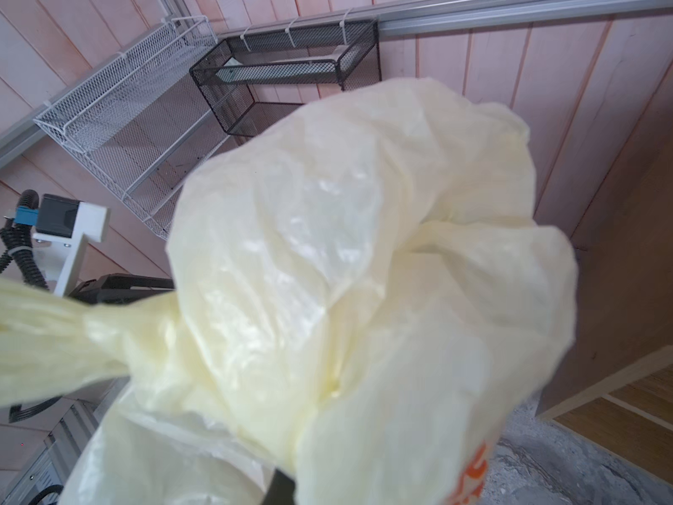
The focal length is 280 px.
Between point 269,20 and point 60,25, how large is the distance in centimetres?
35.8

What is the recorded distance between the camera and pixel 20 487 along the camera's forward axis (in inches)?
20.87

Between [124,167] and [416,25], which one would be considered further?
[124,167]

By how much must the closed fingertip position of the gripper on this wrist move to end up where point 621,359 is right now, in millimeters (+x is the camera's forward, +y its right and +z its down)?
(161, 241, 33)

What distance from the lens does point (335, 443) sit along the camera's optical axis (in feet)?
0.224

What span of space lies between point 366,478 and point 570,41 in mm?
503

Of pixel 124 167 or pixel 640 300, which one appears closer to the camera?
pixel 640 300

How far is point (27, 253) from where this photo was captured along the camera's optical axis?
0.698ft

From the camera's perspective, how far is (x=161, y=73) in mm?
490

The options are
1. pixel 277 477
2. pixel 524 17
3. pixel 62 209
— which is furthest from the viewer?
pixel 524 17

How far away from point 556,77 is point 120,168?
2.356 ft

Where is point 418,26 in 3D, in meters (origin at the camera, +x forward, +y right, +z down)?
(0.384, 0.108, -0.284)

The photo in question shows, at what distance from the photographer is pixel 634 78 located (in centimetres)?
37.1

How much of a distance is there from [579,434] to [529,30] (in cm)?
48.7

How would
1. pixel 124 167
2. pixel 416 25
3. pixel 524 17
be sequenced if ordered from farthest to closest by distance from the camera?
pixel 124 167 > pixel 416 25 > pixel 524 17

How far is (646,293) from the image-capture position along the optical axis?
0.258 meters

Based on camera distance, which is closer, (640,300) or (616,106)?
(640,300)

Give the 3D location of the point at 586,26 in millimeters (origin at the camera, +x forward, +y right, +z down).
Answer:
(355, 289, -247)

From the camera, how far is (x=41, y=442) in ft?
1.886

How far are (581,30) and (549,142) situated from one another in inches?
5.51

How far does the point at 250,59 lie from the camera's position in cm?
55.0

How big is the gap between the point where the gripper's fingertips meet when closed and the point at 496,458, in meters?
0.449

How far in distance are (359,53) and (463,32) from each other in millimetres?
150

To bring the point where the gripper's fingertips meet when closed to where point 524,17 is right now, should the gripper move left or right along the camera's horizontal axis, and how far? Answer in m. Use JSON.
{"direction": "right", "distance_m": 0.219}

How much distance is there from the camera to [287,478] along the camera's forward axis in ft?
0.200

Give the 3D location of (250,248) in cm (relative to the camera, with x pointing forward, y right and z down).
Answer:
(6.2, -2.0, -0.1)

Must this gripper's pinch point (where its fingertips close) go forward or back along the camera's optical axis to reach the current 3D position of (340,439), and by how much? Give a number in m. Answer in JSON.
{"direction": "back", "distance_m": 0.027}
